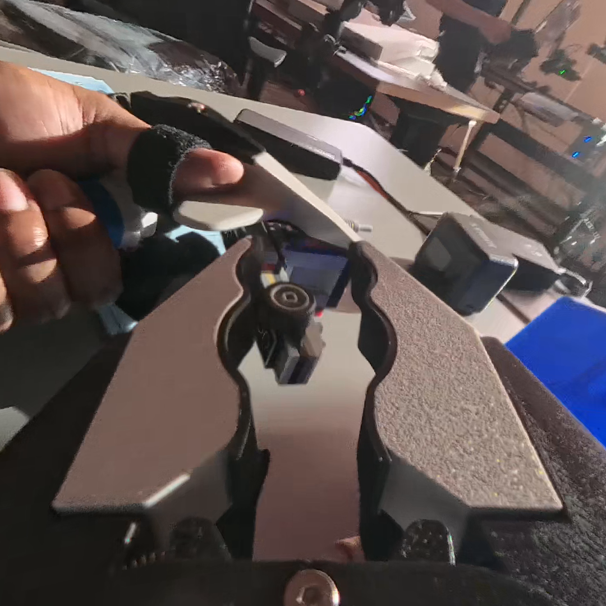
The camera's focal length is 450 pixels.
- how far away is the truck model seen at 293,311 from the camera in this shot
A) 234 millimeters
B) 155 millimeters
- B
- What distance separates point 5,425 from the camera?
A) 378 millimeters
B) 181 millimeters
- B
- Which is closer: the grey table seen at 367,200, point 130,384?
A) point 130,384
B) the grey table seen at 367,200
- A
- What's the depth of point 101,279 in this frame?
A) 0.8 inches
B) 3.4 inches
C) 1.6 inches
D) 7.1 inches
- D
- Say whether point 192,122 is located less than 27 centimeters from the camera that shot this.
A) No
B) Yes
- B
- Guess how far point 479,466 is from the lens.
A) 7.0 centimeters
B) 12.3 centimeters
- A
